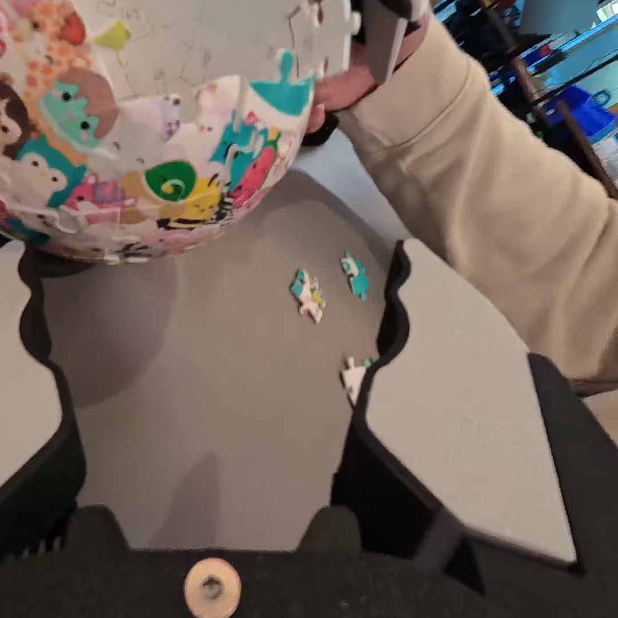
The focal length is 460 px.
Operator: Which has the larger depth value, the spot at pixel [238, 95] or the puzzle ball @ [80, 27]?
Robot: The more distant is the spot at pixel [238, 95].
Operator: camera to the spot at pixel [461, 190] longer than camera to the spot at pixel [599, 467]?
Robot: yes
Operator: What depth would a depth sensor at the camera report for the spot at pixel [427, 281]?
Robot: Around 11.1 cm.
Operator: Which object lies further away from the lens, the spot at pixel [149, 234] or the spot at pixel [437, 569]?
Robot: The spot at pixel [149, 234] is farther.
